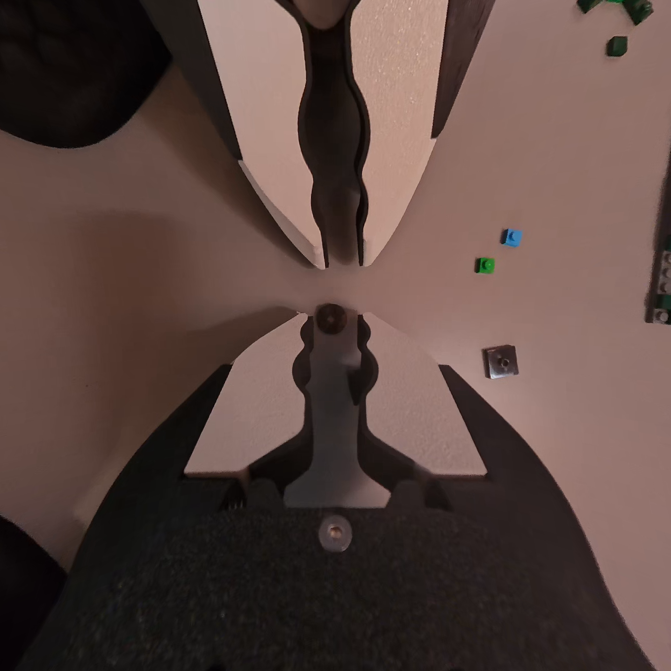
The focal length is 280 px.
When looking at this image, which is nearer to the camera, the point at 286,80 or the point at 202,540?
the point at 202,540

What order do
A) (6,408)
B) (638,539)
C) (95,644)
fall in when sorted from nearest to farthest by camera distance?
(95,644) → (6,408) → (638,539)

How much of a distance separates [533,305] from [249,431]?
0.162 metres

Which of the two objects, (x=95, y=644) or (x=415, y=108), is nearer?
(x=95, y=644)

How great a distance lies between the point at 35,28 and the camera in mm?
119

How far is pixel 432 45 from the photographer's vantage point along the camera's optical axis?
0.259ft

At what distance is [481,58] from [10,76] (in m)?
0.221

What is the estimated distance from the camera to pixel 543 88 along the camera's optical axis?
15.3 centimetres

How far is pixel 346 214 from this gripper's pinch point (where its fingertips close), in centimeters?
5.6

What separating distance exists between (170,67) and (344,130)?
0.300 feet

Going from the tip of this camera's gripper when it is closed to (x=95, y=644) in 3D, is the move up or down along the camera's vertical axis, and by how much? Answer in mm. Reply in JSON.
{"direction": "down", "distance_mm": 51}

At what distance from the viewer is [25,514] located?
143mm

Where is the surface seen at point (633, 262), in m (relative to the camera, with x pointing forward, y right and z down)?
(0.159, 0.168, -0.041)

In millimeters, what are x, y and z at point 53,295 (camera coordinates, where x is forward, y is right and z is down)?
(141, -141, -20)

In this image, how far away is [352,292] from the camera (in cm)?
15.0

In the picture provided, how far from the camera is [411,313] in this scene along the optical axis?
0.153m

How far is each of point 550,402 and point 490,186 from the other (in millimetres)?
125

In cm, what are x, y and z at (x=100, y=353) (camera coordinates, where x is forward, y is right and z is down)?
(14.3, -12.0, 0.9)

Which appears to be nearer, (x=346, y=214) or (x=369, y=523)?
(x=369, y=523)

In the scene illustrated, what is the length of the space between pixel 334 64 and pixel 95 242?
0.500 ft

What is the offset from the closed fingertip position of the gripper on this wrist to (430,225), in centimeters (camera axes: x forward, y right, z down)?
(0.8, 5.1, -5.1)

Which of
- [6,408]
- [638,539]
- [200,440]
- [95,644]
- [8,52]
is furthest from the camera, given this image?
[638,539]

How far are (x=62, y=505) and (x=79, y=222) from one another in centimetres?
14.4

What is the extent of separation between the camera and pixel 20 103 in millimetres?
122

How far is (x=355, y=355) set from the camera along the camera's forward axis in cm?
15.2

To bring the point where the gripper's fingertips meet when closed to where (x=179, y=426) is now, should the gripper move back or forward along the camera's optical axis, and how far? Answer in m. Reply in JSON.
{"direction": "back", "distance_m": 0.071}

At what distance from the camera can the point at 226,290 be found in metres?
0.146
